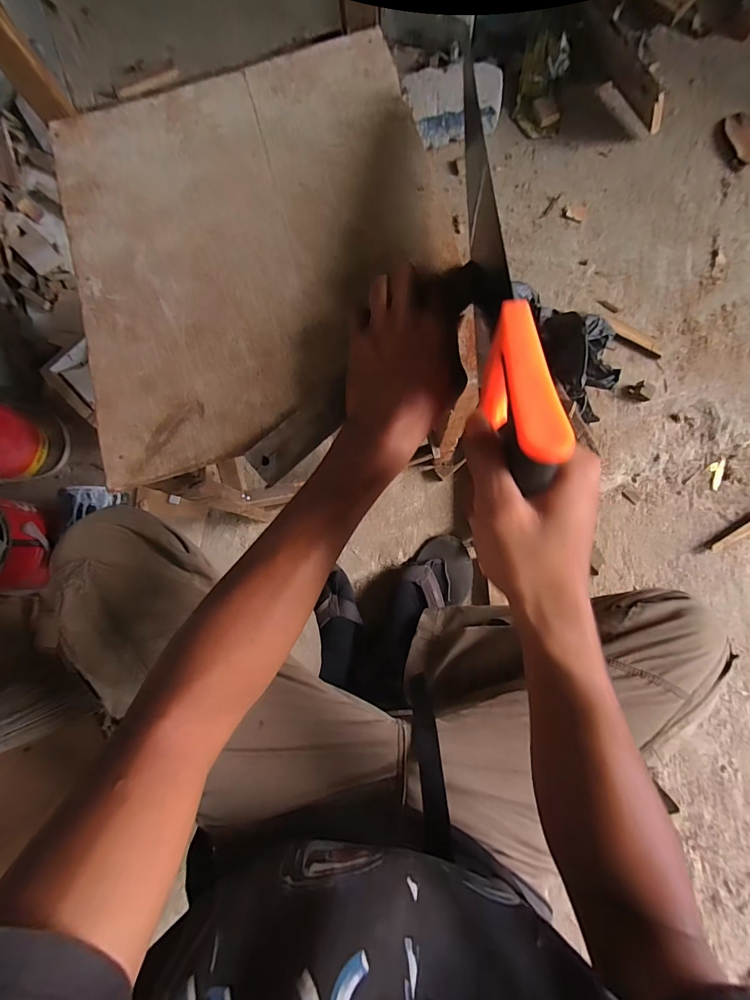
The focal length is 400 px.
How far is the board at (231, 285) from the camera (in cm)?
36.1
